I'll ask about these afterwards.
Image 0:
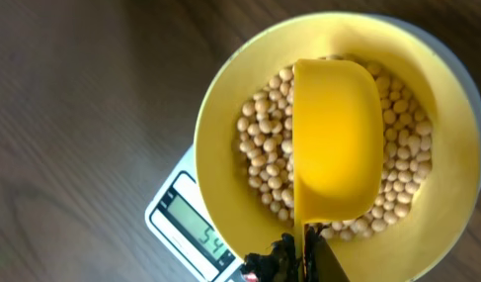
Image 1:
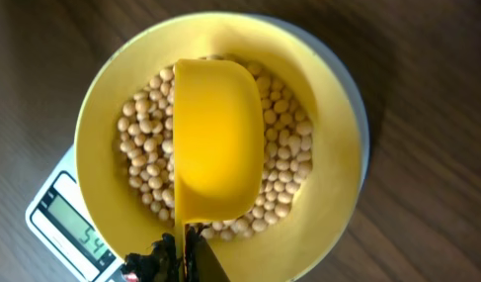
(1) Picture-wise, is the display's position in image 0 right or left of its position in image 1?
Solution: Right
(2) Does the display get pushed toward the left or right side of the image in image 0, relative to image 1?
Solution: Right
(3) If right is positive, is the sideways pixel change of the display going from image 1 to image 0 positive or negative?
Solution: Positive
